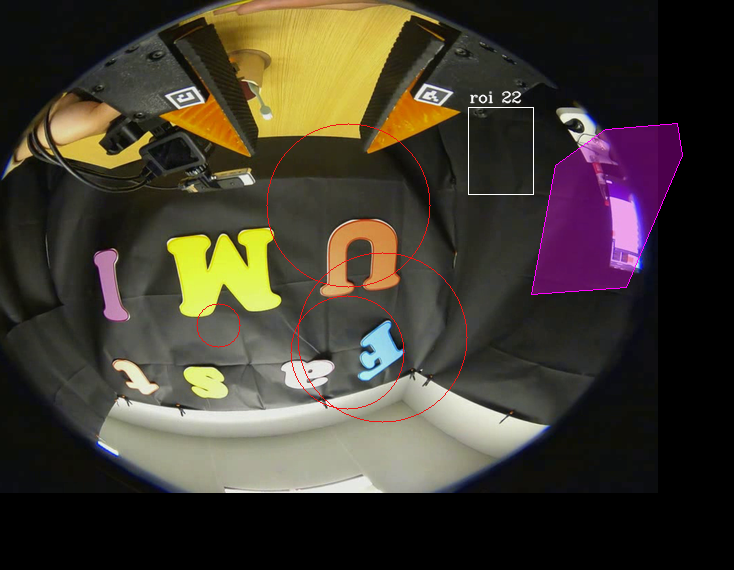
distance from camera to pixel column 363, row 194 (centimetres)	66.2
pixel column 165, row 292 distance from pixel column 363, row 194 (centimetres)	73.8
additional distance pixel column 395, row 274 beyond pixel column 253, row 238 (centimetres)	13.1
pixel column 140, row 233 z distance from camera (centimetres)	49.8
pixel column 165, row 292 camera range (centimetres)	55.4
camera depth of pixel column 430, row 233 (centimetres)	67.4
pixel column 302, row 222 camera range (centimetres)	63.9
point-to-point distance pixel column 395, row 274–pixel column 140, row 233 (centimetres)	87.6
